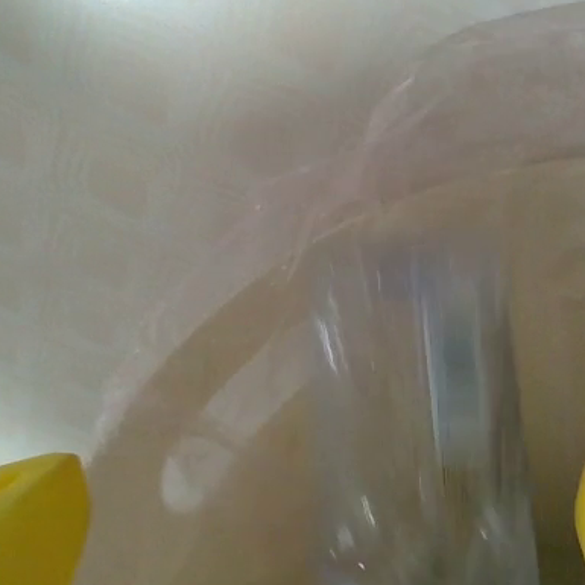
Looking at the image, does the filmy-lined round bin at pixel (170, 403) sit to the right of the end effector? No
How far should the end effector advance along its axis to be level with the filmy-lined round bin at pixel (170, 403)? About 3.4 inches along the axis.
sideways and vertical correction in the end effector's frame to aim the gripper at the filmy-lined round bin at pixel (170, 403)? Shift 2.1 inches left and 2.1 inches down.
